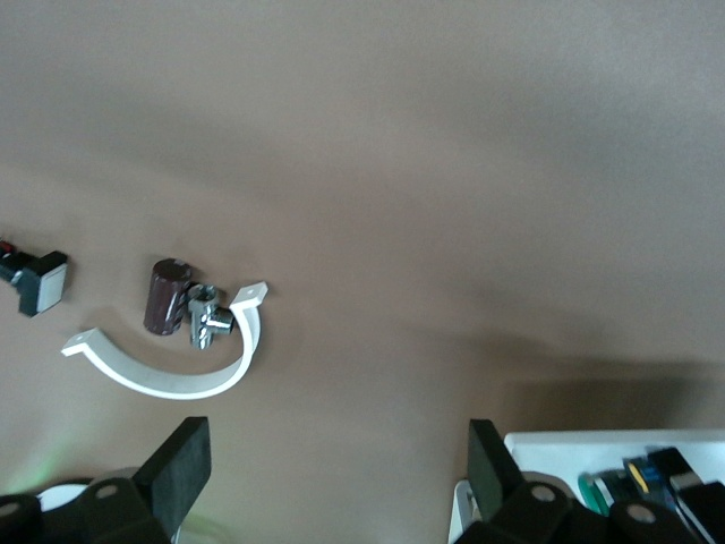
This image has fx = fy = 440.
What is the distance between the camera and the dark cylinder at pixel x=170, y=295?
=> 34.5 centimetres from the camera.
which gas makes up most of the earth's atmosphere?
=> nitrogen
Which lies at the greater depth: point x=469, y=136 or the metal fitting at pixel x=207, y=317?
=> It's the metal fitting at pixel x=207, y=317.
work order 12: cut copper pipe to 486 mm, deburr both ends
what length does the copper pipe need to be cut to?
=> 486 mm
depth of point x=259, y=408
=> It's 45.2 centimetres away.
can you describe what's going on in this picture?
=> a gripper with two black fingers is hovering over a plain greyish-beige surface. on the left there's a curved white piece next to a dark brown cylinder and a shiny metal fitting, with a black and white object near the left edge. at the lower right there's a white container with some mixed parts in it.
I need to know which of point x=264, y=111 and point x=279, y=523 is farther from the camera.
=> It would be point x=279, y=523.
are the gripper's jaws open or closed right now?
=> open
